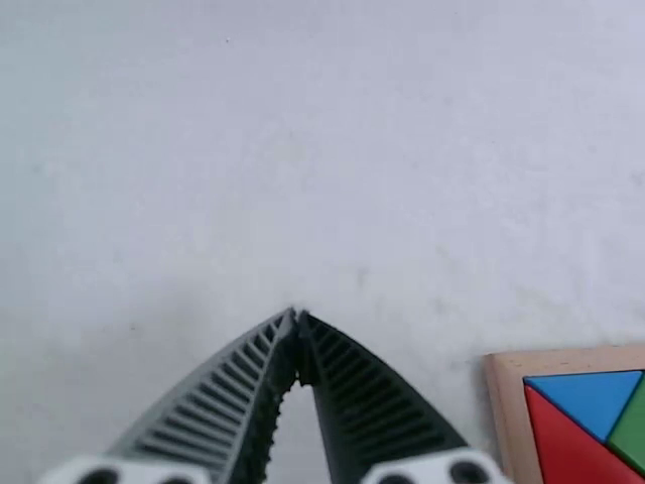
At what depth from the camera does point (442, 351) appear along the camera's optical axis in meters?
0.178

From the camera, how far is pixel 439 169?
0.689 feet

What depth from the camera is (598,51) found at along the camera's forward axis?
24.5cm

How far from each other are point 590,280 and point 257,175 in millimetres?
150

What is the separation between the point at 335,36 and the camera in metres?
0.237

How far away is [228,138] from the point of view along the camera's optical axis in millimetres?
209

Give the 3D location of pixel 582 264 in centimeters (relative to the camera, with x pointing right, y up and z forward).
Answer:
(11.1, -0.9, 19.6)

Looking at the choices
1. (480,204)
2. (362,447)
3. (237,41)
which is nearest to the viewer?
(362,447)

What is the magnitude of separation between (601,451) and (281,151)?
0.170 meters

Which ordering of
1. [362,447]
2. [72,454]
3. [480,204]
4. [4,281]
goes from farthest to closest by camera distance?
[480,204], [4,281], [72,454], [362,447]

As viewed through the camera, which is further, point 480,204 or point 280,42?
point 280,42

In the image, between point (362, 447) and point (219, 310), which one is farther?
point (219, 310)

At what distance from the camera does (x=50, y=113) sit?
0.208 m

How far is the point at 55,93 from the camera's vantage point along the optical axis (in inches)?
8.35

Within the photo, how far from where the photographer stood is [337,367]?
0.103 m

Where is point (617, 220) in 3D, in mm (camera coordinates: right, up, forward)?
(133, 11, 206)

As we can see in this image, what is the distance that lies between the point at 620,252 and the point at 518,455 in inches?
3.98

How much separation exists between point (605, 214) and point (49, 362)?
23.8cm

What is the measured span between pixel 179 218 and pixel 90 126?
63 millimetres

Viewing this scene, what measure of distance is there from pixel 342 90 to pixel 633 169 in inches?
5.67

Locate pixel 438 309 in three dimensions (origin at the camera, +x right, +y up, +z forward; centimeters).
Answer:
(4.7, -2.6, 18.4)

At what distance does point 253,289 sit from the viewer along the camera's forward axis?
0.182m

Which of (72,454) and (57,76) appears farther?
(57,76)
